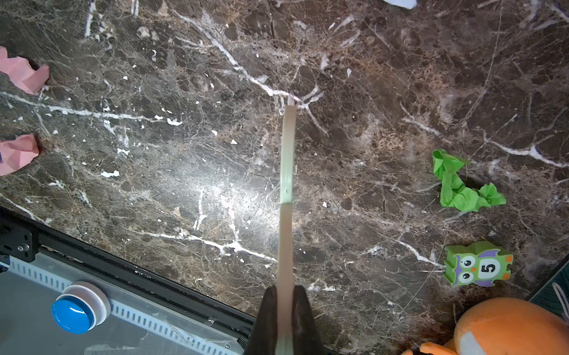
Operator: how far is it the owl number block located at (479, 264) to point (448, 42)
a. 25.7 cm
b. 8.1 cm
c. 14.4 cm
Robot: a
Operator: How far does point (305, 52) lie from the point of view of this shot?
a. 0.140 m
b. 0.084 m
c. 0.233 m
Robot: c
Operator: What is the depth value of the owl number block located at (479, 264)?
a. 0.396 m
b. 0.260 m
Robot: b
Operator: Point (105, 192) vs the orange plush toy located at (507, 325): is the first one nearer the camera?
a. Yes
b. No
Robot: b
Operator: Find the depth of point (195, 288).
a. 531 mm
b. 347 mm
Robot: b
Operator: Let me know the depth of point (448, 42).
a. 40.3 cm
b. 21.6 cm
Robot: b
